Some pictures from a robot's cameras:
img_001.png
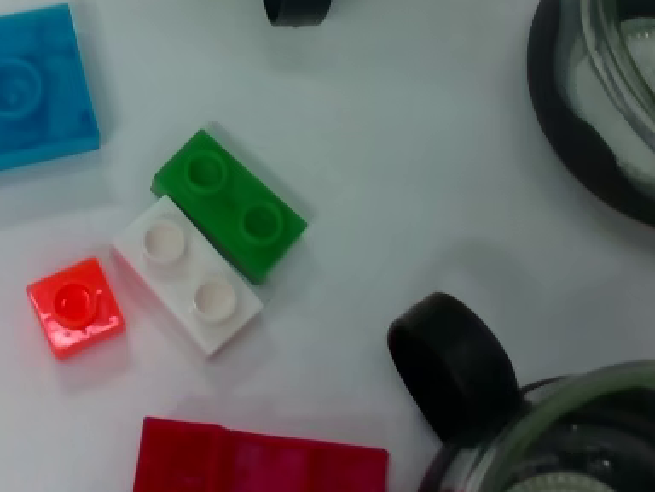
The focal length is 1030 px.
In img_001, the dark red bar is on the left.
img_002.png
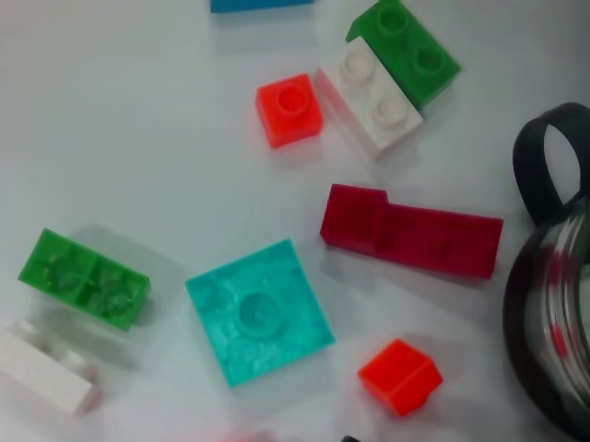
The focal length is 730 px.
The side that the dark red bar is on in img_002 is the right.
